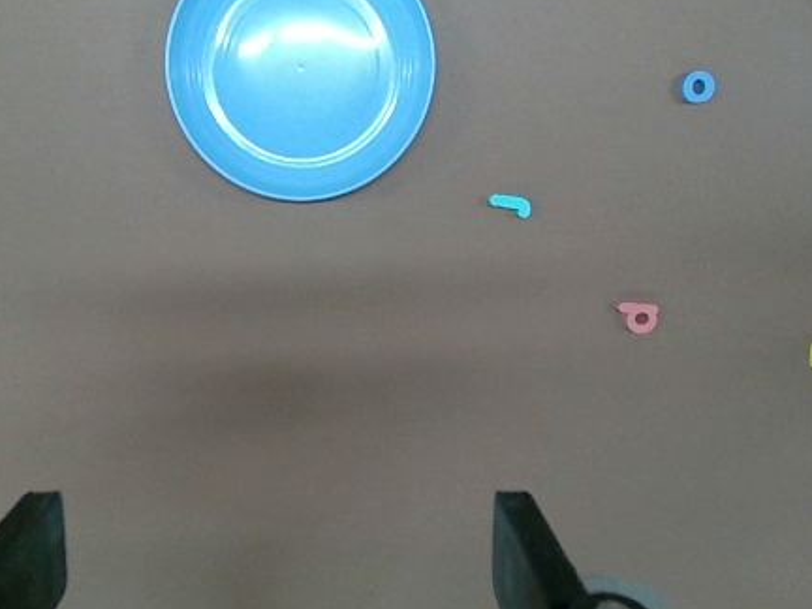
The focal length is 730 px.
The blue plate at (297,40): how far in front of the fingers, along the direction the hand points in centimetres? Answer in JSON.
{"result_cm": 40.1}

